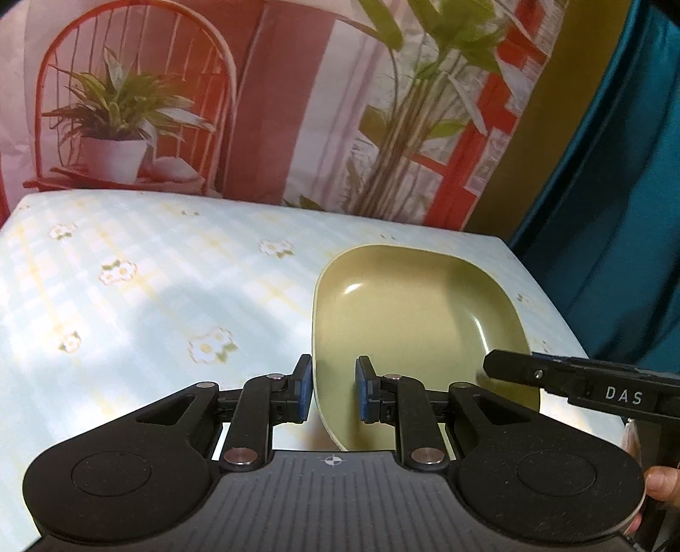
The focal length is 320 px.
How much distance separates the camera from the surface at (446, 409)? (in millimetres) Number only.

91

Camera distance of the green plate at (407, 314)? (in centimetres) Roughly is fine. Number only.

21

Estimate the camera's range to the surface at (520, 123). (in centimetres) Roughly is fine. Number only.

51

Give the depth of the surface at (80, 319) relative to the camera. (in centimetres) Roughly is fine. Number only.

24

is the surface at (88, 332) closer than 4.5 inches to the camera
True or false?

False.

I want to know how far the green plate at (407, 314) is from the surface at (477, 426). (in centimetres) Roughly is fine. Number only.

14

